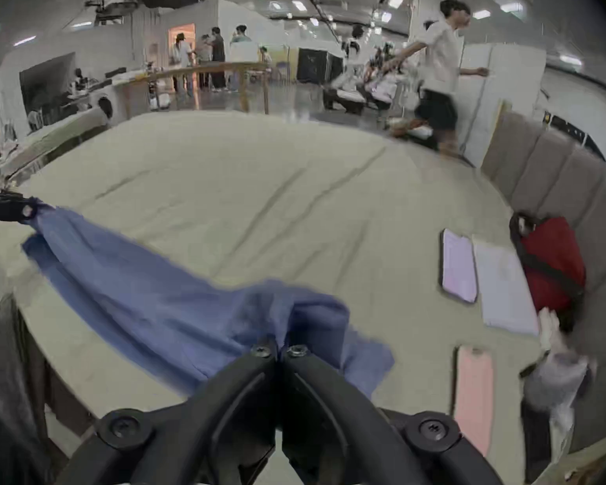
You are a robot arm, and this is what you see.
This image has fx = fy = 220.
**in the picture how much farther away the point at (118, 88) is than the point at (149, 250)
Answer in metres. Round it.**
1.2

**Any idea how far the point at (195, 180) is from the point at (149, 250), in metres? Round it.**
0.2

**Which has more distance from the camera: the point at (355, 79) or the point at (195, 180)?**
point at (355, 79)

